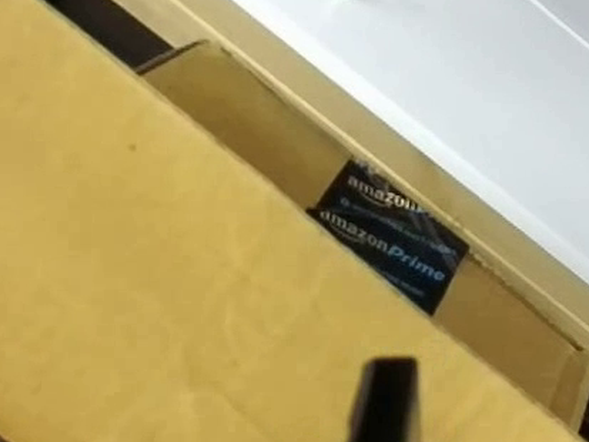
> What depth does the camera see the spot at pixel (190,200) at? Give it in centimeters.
27.8 centimeters
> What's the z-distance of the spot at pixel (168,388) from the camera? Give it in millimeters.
295 millimeters
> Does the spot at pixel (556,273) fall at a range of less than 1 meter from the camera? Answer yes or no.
yes
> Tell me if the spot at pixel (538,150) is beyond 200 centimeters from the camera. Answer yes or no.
no
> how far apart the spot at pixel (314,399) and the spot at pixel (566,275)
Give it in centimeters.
29.8 centimeters
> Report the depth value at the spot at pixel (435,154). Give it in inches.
22.4 inches
